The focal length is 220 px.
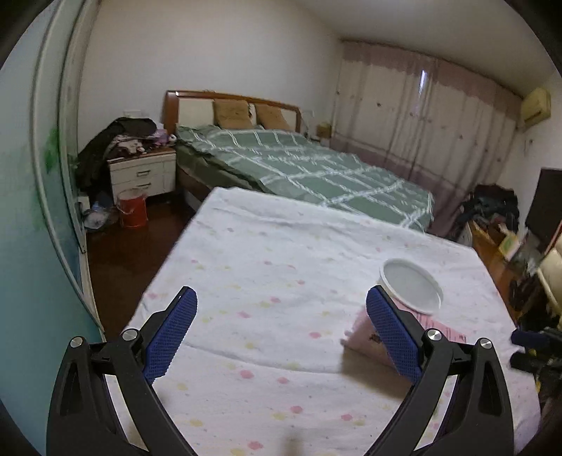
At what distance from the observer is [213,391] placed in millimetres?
124

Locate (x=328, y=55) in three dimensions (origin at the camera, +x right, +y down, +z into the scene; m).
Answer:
(0.808, -2.871, 2.575)

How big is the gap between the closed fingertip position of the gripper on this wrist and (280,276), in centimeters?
12.1

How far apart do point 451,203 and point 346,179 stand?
2060mm

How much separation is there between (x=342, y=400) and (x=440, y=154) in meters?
3.237

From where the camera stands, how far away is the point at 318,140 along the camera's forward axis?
3363 millimetres

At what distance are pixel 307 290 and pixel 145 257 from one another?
1326 mm

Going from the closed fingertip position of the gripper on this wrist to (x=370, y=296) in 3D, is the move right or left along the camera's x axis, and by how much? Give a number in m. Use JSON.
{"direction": "right", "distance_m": 0.051}

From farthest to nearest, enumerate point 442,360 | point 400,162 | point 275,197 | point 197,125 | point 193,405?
point 400,162, point 197,125, point 275,197, point 193,405, point 442,360

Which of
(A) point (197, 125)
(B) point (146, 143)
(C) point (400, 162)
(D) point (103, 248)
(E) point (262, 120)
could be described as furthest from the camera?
(C) point (400, 162)

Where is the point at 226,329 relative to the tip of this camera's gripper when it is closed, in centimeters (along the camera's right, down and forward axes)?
(-4.7, 5.4, 4.6)

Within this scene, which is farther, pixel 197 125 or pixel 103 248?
pixel 197 125

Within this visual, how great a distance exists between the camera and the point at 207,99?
182.3 centimetres

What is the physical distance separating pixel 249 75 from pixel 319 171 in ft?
5.434

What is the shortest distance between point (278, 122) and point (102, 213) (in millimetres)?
2174

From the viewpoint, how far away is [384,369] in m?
0.157

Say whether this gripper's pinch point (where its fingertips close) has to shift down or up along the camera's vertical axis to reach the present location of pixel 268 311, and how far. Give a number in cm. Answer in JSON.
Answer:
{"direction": "down", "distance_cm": 4.5}

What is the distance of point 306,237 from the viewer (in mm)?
327

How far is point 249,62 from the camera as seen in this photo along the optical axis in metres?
1.940

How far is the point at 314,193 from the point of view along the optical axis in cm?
107.1

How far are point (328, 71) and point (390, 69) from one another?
3.377 feet

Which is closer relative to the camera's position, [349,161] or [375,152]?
[349,161]

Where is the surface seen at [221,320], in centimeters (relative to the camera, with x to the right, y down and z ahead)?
(-5.3, 8.3, 18.3)

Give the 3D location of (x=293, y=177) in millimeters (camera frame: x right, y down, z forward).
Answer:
(84, -311, 1225)

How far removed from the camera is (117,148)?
1203 millimetres

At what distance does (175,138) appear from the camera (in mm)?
1668

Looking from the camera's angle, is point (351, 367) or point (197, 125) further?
point (197, 125)
